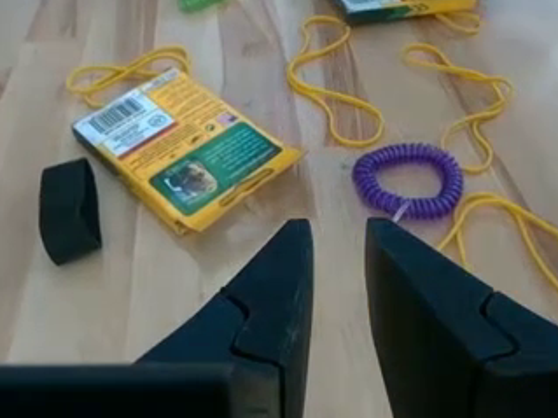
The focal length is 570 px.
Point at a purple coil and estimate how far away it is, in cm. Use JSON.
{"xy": [427, 209], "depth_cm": 27.2}
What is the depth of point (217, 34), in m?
0.397
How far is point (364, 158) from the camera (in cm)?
29.7
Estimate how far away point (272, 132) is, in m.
0.322
